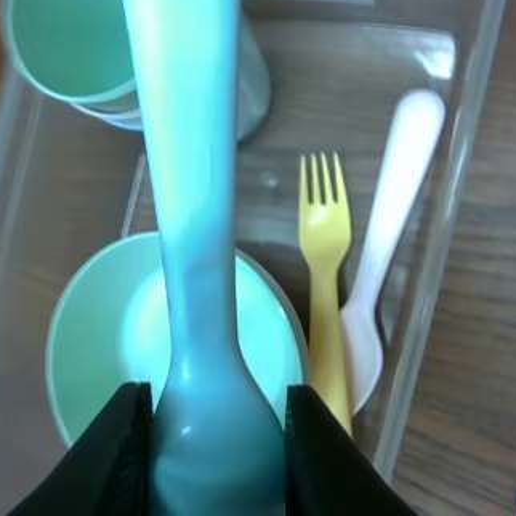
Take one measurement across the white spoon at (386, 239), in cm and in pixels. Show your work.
True size ~ 14.5 cm
Edges: (350, 386), (423, 91)
Apparent size = sqrt((423 - 350)**2 + (386 - 91)**2) = 304 px
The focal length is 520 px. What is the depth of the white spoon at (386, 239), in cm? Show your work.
Distance = focal length * true size / apparent size = 520 * 14.5 / 304 = 24.8 cm
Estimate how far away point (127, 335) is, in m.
0.275
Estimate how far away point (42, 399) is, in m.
0.327
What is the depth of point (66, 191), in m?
0.333
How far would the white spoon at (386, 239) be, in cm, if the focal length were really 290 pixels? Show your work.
Distance = focal length * true size / apparent size = 290 * 14.5 / 304 = 13.8 cm
